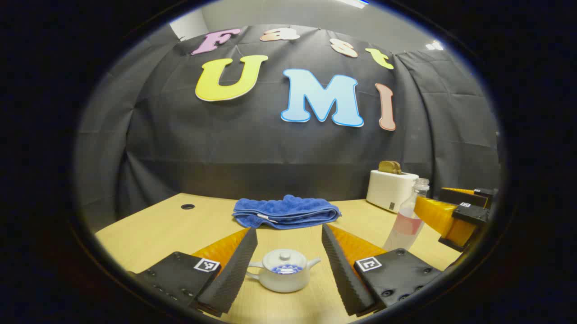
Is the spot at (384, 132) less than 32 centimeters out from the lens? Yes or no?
no
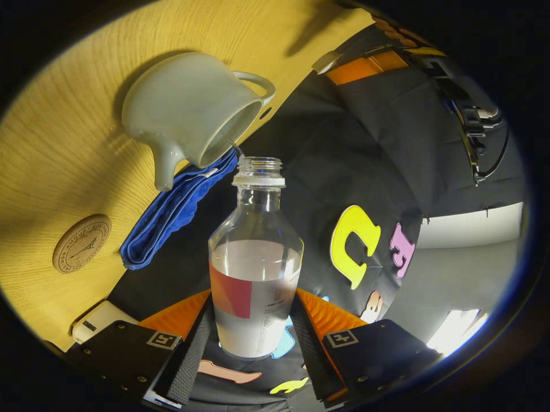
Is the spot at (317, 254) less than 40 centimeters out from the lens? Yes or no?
no
